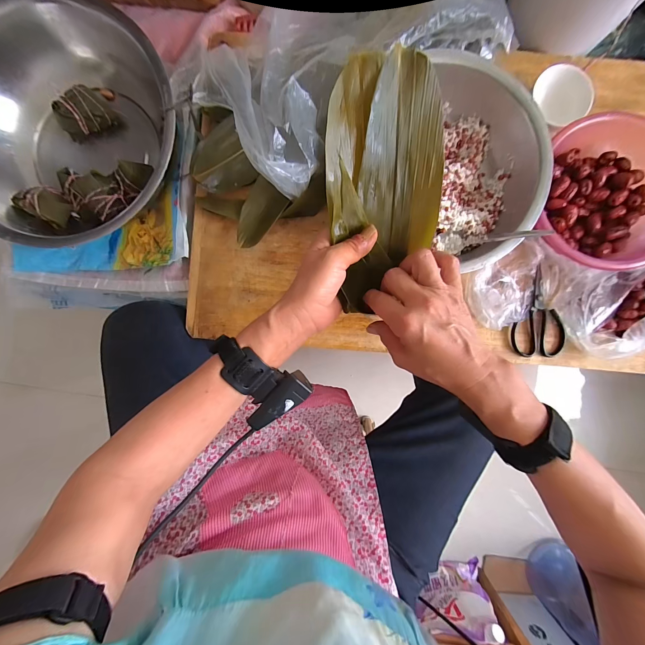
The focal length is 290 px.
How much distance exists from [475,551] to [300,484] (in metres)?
1.061

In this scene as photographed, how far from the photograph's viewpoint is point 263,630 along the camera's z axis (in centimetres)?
17.9

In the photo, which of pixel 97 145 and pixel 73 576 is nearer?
pixel 73 576

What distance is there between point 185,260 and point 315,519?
0.446m

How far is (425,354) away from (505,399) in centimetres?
7.5

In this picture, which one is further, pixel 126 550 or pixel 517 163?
pixel 517 163

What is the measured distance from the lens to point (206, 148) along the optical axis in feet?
1.484

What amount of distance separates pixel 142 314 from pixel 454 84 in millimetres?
610

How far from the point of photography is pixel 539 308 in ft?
1.617

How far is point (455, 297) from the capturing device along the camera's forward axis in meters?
0.272

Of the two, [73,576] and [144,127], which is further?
[144,127]

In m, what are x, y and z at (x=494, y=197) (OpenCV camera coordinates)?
(0.287, -0.208, 0.482)

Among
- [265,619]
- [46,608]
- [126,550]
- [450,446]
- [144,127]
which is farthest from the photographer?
[144,127]

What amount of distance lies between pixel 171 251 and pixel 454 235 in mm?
474

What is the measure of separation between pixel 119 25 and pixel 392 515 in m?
0.781

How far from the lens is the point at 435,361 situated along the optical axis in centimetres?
26.0

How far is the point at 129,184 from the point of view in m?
0.493

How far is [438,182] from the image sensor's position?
10.78 inches

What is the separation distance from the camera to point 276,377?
0.947 feet

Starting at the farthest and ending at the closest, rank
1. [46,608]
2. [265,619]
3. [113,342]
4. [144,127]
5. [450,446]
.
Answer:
1. [144,127]
2. [113,342]
3. [450,446]
4. [265,619]
5. [46,608]

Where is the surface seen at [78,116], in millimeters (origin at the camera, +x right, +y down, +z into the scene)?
(-422, -357, 496)

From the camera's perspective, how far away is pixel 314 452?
39.6 cm

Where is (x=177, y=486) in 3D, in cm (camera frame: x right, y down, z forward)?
(-17.4, 19.8, 34.3)
